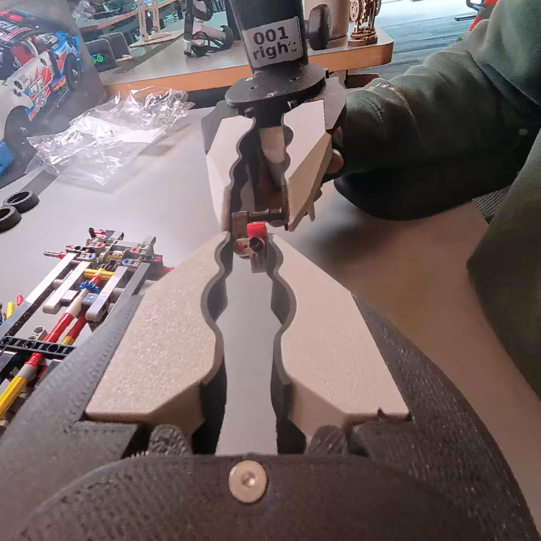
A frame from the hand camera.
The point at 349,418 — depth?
0.065m
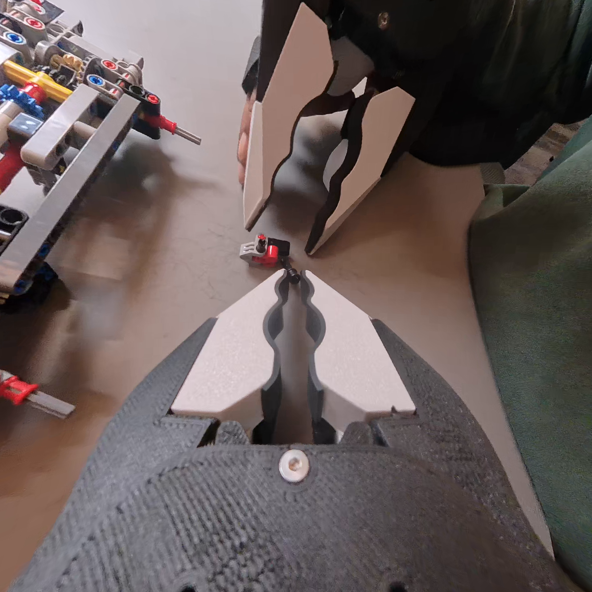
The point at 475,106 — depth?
0.247m
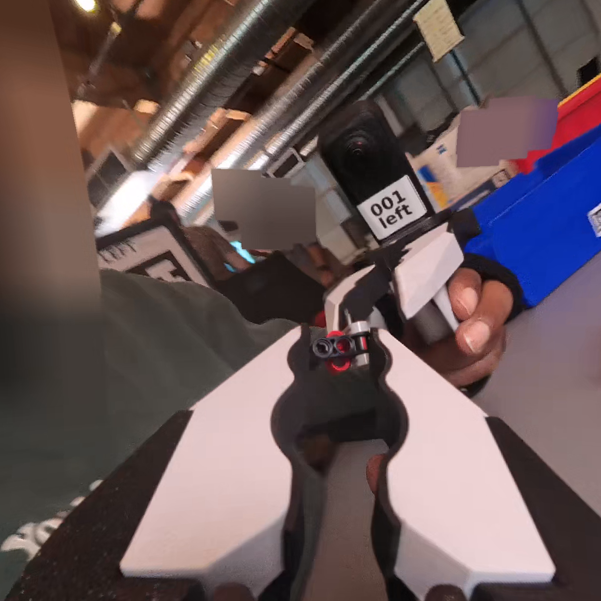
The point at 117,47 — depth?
4.151m
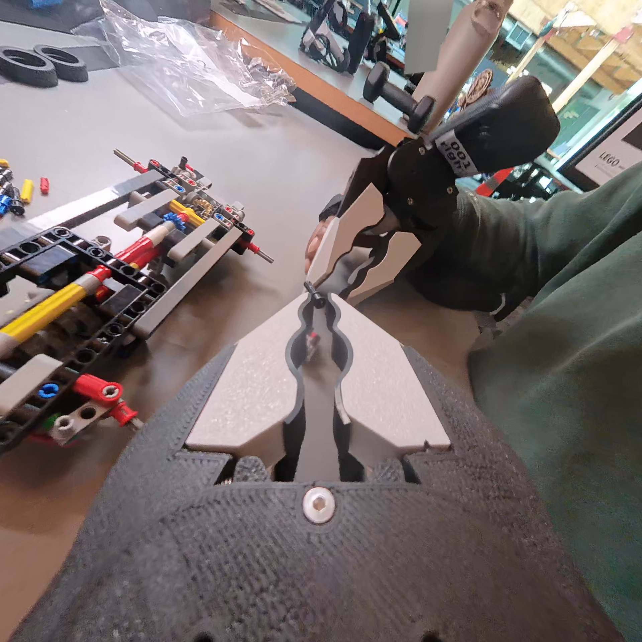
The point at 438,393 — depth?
0.078m
